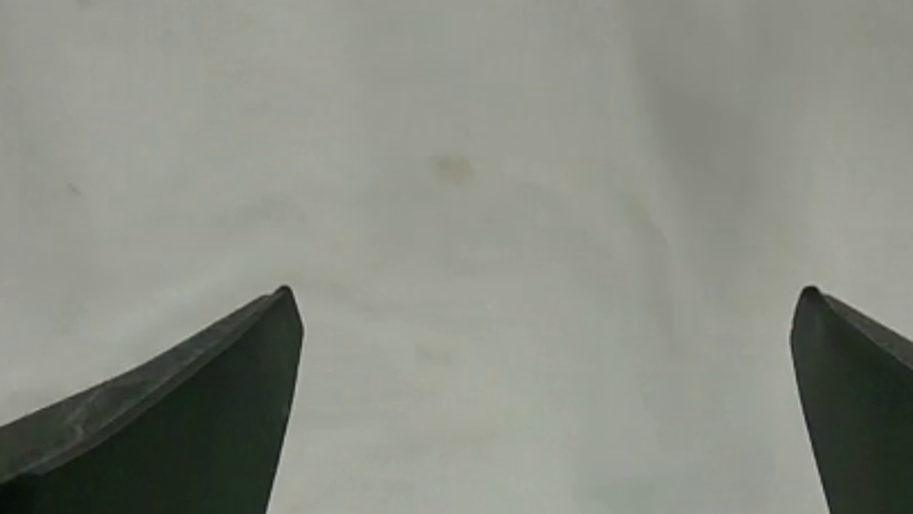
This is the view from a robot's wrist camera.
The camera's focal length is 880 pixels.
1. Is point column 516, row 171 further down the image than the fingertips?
No.
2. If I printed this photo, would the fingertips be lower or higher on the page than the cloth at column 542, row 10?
Lower.
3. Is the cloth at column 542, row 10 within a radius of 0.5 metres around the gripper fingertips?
Yes.
